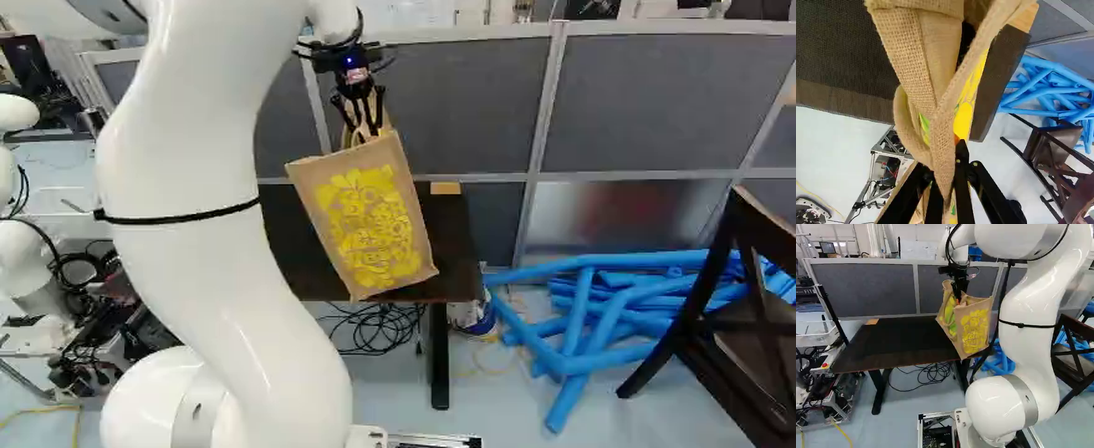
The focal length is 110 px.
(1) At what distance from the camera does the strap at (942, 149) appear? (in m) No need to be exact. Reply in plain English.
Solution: 0.1 m.
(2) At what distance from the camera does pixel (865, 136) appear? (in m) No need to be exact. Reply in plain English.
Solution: 1.2 m.
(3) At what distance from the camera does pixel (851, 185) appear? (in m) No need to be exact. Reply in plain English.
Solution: 1.4 m.
